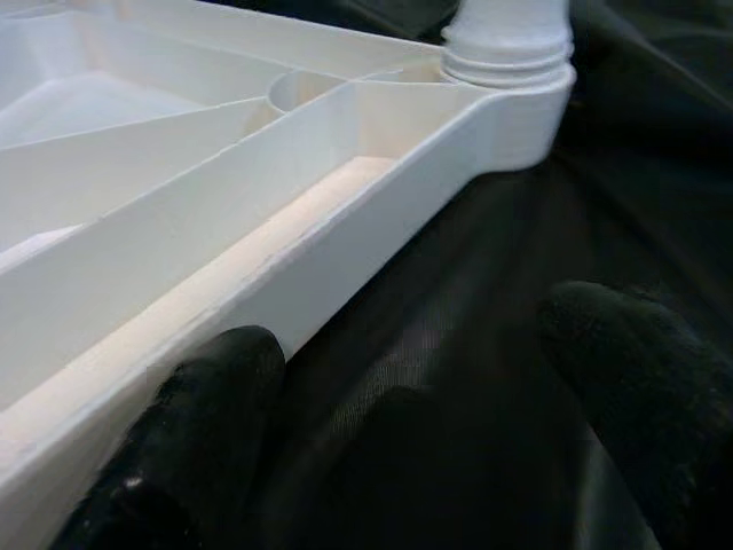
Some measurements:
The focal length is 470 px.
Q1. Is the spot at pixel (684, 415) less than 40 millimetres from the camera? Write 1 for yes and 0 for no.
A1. 0

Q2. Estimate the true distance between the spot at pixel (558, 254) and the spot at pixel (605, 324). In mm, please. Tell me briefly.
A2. The distance is about 90 millimetres.

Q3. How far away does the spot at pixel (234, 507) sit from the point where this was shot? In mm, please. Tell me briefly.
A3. Roughly 70 millimetres.

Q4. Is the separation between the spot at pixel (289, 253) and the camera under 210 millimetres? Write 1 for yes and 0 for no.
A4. 1

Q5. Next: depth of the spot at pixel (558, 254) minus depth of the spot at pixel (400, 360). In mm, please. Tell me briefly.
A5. The spot at pixel (558, 254) is farther by 34 millimetres.

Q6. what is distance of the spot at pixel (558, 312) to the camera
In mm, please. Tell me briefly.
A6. About 93 millimetres.

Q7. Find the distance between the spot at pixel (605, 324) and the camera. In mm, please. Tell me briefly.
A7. That's 78 millimetres.

